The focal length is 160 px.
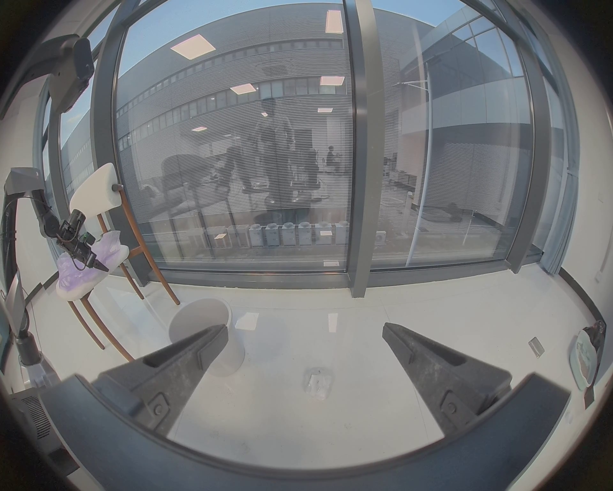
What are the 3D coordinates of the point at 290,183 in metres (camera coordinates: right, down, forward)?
(-0.067, -0.288, 0.729)

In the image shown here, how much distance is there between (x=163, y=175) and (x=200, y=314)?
31.12 inches

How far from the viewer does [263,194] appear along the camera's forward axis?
2.495 feet

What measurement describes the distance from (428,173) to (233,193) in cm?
97.0

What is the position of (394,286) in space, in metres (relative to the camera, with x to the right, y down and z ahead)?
(0.486, 0.217, 0.825)

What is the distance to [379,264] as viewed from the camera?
902 mm

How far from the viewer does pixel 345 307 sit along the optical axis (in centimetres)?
73.9

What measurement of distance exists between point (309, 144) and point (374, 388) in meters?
0.950

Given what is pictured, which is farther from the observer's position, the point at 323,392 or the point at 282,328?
the point at 282,328

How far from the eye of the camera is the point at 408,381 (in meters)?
0.414

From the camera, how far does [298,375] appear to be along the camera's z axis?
1.588 feet

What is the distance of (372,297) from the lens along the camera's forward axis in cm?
77.7

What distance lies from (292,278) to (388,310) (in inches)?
20.01

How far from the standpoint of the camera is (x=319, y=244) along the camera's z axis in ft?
2.861

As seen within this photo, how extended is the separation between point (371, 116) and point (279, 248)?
0.732m

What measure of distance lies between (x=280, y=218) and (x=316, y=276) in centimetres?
35.8

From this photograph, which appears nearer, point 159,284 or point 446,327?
point 446,327

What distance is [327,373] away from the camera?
48.4 cm

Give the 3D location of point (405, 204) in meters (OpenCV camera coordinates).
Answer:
(0.506, -0.214, 0.738)

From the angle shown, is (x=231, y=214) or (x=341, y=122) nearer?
(x=341, y=122)

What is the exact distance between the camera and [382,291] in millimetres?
802
